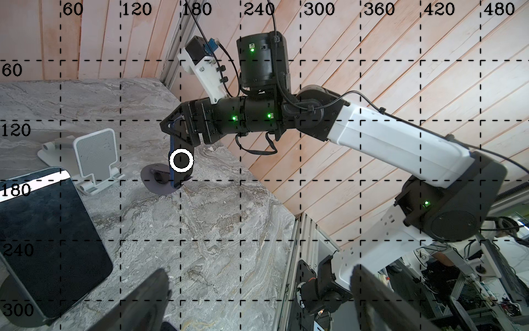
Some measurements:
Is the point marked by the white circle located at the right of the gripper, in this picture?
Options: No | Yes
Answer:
No
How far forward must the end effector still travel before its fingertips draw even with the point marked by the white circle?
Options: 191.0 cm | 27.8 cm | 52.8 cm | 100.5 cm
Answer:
27.8 cm
